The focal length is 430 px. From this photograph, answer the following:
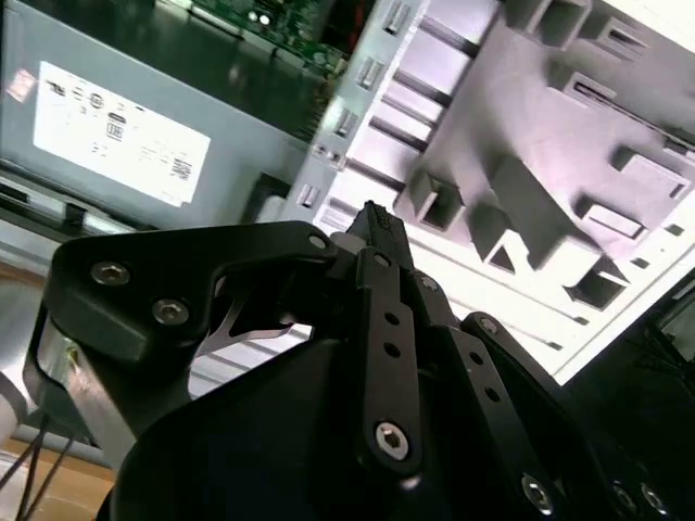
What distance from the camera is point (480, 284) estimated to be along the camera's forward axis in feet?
1.383

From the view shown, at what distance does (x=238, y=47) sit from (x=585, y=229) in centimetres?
32.1

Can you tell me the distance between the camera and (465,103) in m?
0.329

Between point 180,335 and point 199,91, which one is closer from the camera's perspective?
point 180,335

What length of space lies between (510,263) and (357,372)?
331mm

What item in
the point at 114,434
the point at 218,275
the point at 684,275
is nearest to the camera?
the point at 114,434

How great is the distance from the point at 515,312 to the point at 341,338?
38.0cm

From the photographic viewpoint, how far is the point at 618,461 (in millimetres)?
88

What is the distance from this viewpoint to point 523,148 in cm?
34.4

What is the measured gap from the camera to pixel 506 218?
35.8 cm

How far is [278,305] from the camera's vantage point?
0.370 feet

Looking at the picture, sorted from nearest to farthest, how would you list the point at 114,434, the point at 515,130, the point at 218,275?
the point at 114,434, the point at 218,275, the point at 515,130

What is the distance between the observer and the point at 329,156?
0.617ft

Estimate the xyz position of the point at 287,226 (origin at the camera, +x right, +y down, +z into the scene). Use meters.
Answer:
(-0.016, -0.008, 0.119)

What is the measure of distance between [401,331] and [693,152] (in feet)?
1.124

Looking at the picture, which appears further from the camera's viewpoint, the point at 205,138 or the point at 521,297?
the point at 521,297

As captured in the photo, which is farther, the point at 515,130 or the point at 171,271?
the point at 515,130

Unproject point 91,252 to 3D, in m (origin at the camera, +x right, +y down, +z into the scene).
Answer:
(-0.047, -0.001, 0.079)

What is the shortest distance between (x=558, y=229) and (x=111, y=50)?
23.7 cm

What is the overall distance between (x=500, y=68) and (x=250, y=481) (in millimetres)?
332

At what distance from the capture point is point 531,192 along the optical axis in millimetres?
297

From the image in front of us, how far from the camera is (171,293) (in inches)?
3.13

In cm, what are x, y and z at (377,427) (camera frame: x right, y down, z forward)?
(0.5, 2.7, 6.7)
